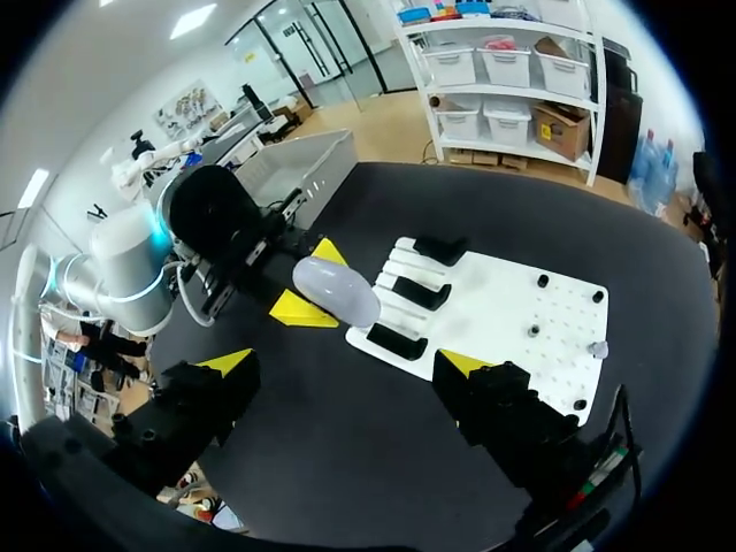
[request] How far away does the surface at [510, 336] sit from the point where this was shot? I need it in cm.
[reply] 20.3 cm
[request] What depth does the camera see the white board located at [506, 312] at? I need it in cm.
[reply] 21.8 cm
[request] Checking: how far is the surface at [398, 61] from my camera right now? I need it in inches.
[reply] 92.9 in
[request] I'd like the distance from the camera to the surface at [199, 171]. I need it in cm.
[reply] 14.4 cm
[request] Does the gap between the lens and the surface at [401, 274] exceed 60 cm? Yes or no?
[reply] no
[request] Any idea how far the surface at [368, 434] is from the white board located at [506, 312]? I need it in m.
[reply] 0.192 m
